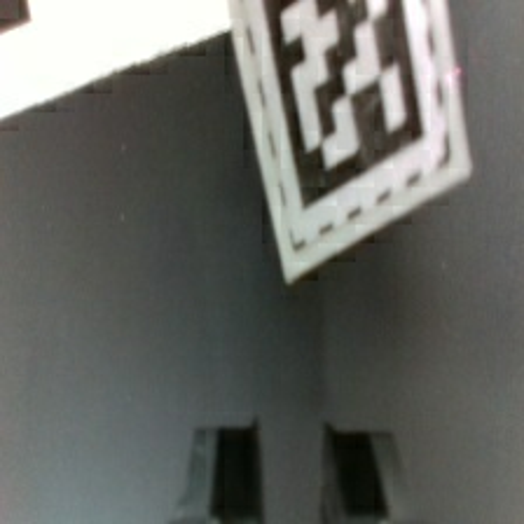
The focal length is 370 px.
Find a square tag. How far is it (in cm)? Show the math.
Pixel: (356, 106)
Endpoints: (257, 142), (458, 100)
Span in the image = sqrt((458 - 257)^2 + (142 - 100)^2) = 205 px
Physical span ≈ 3.3 cm
Distance from the camera = focal length * physical span / span in the image = 370 * 3.3 / 205 = 6.0 cm
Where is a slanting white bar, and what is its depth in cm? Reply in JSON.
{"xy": [66, 45], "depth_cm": 9.2}
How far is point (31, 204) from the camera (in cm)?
9.8
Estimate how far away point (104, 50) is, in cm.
9.1
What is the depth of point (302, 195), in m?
0.06
